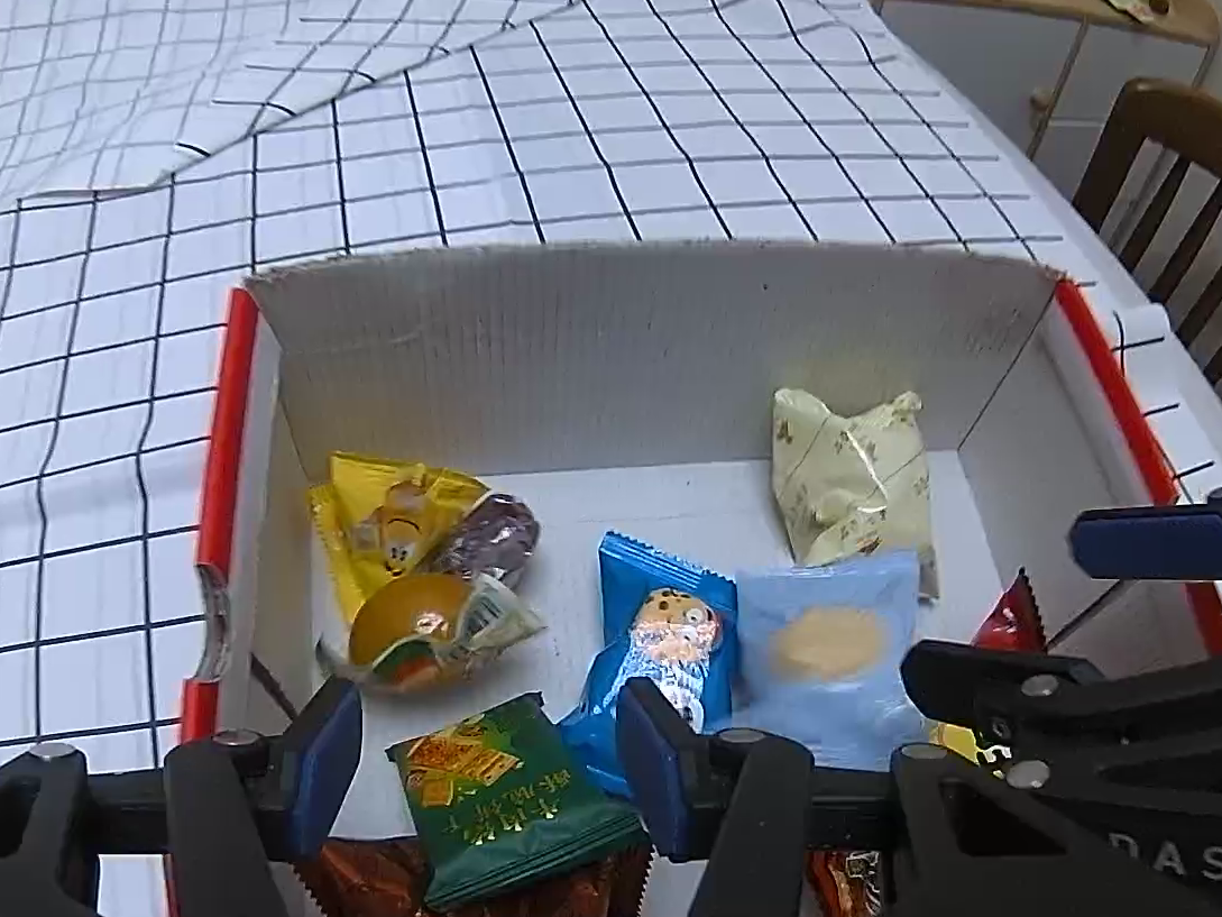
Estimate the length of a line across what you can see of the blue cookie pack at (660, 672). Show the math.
Physical size ≈ 4.3 cm
Edges: (595, 658), (730, 688)
Apparent size = √((730 − 595)² + (688 − 658)²) = 138 px
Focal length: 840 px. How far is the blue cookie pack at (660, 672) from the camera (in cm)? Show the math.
Depth = focal length × physical size / apparent size = 840 × 4.3 / 138 = 26.2 cm
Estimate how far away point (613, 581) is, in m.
0.275
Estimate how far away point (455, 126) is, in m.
0.455
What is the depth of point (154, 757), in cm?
26.8
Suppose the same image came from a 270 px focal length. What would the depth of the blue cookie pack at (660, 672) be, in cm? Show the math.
Depth = focal length × physical size / apparent size = 270 × 4.3 / 138 = 8.4 cm
